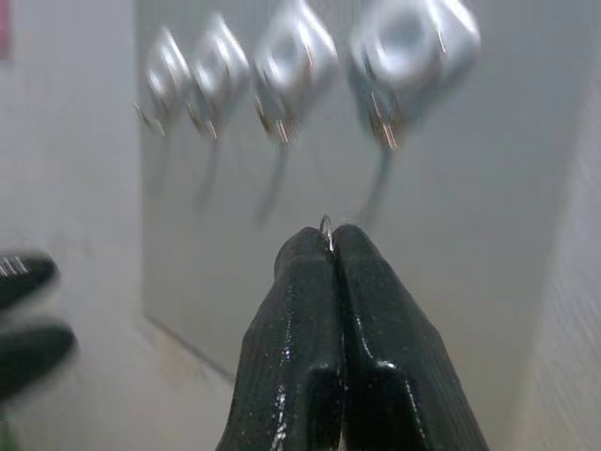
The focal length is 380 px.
Operator: The spot at pixel (589, 144) or the spot at pixel (387, 98): which one is nearer the camera? Tell me briefly.
Robot: The spot at pixel (589, 144) is closer.
Operator: In this image, which is closer: the spot at pixel (316, 310) or the spot at pixel (496, 42)? Tell me briefly.
Robot: Looks like the spot at pixel (316, 310).
Operator: Could you estimate how far the spot at pixel (193, 92) is from the camera? Tell me briefly.
Robot: The depth is 254 mm.
Operator: Distance, the spot at pixel (496, 42) to the spot at pixel (589, 144)? Tell me briefly.
Robot: Around 45 mm.
